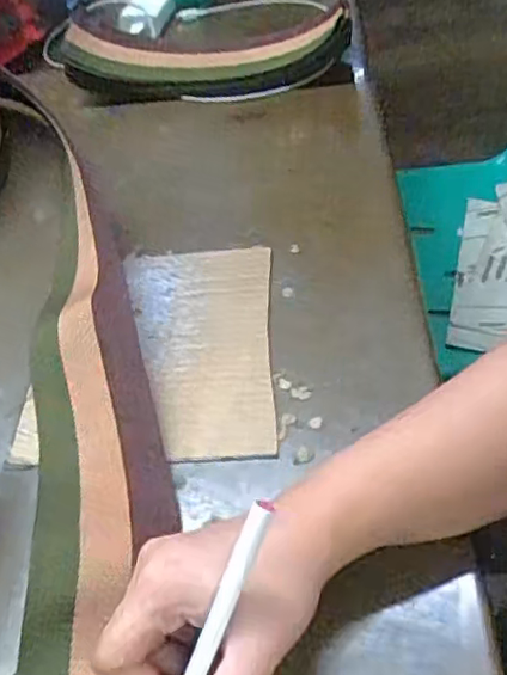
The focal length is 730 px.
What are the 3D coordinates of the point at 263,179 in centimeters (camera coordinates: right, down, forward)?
(0.8, -12.6, 57.2)

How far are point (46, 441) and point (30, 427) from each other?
18mm

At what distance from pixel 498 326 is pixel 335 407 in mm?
461

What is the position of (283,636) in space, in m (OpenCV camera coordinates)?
(0.012, 0.123, 0.310)

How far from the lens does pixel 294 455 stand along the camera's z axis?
0.417 m

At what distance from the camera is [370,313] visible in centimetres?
49.8

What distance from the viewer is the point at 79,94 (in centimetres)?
66.7

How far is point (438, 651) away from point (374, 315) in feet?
0.717

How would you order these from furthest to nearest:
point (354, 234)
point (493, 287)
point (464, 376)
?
point (493, 287), point (354, 234), point (464, 376)

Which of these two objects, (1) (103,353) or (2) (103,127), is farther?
(2) (103,127)

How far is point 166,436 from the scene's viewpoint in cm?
43.6

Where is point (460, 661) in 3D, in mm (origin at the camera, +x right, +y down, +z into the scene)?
(93, 145, 341)

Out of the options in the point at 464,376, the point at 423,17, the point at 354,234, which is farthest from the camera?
the point at 423,17

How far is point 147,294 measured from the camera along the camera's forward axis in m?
0.505

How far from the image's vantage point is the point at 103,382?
0.449 meters

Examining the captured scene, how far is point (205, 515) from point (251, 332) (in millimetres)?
131

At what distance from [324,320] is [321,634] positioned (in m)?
0.205

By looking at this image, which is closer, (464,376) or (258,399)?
(464,376)

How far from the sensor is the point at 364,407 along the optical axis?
17.19 inches

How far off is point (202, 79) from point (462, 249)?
0.437m

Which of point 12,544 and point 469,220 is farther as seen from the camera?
point 469,220

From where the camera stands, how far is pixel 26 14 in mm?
728

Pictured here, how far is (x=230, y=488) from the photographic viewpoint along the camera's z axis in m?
0.404
